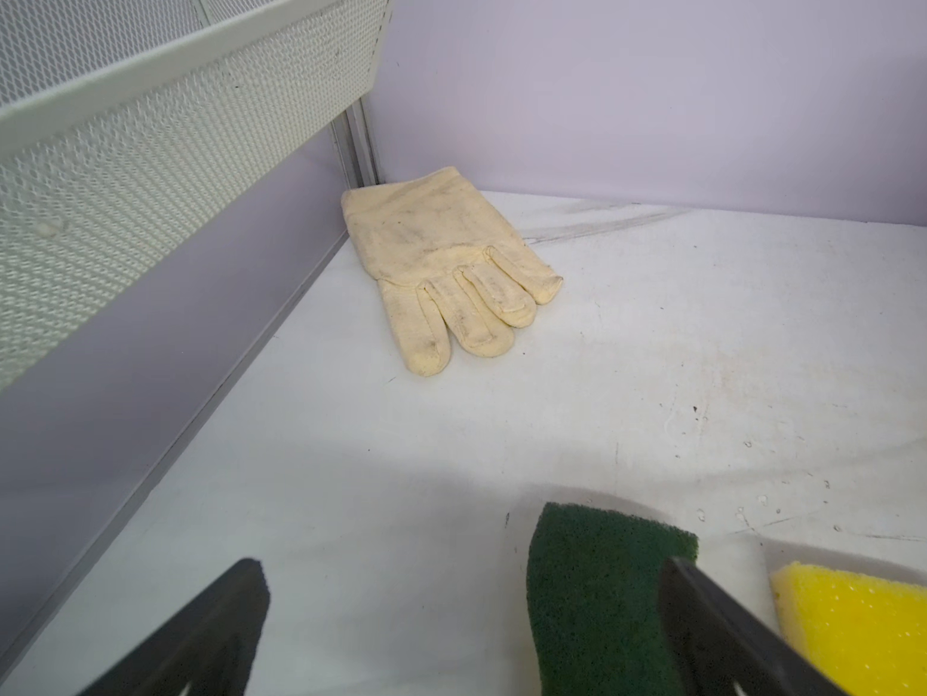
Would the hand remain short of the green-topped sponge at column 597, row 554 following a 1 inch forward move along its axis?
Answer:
yes
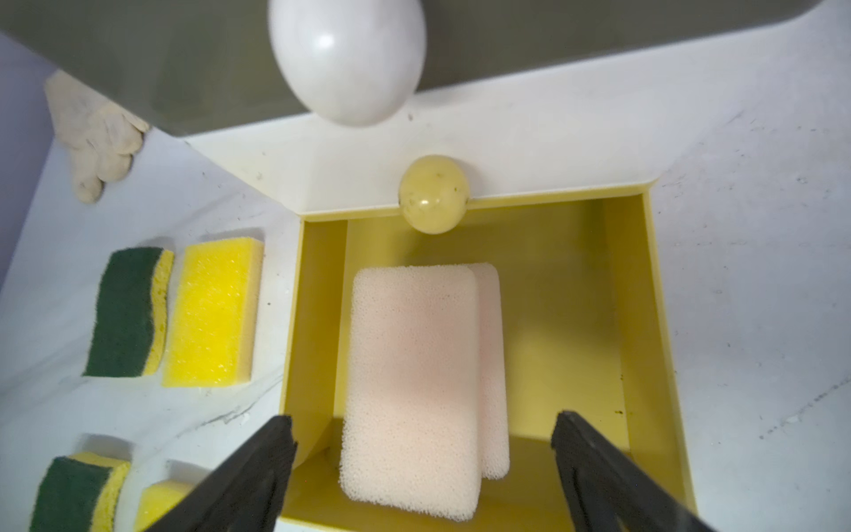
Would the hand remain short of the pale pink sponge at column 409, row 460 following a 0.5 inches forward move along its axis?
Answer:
yes
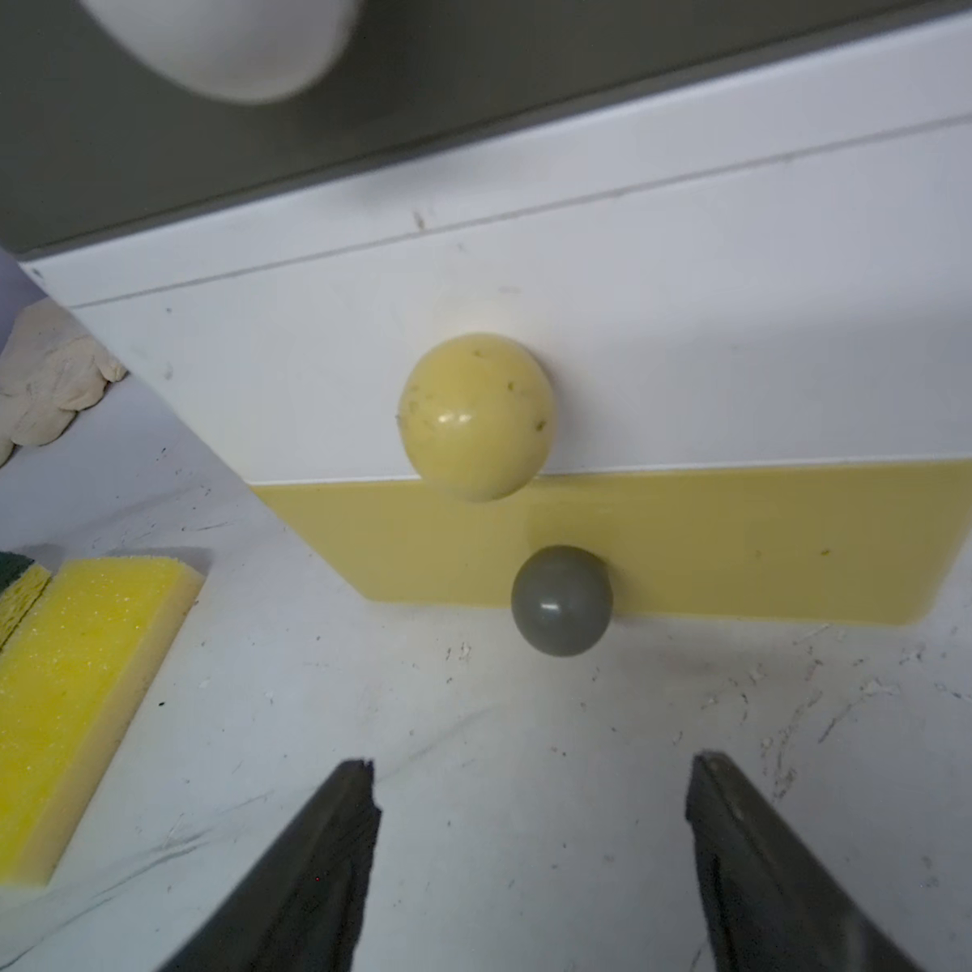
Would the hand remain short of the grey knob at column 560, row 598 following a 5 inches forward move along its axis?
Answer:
no
